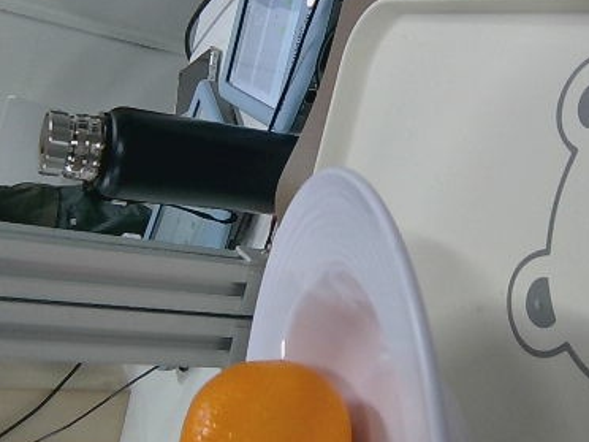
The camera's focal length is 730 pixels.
**Question:** How far back from the lens is the spot at pixel <349, 338>? Report lengths in cm. No need to be exact.
**Answer:** It's roughly 21 centimetres from the lens.

**Question:** How far back from the lens is the spot at pixel <21, 32>? Report lengths in cm. No need to be exact.
**Answer:** It's roughly 210 centimetres from the lens.

**Question:** How far back from the lens is the spot at pixel <83, 11>? Report lengths in cm. No need to be exact.
**Answer:** It's roughly 215 centimetres from the lens.

**Question:** How far back from the lens is the spot at pixel <35, 339>? Report lengths in cm. No need to be exact.
**Answer:** It's roughly 38 centimetres from the lens.

**Question:** How far back from the lens is the spot at pixel <371, 382>? Report lengths in cm. No need to be exact.
**Answer:** It's roughly 20 centimetres from the lens.

**Question:** How far back from the lens is the spot at pixel <16, 18>? Report lengths in cm. No need to be exact.
**Answer:** It's roughly 209 centimetres from the lens.

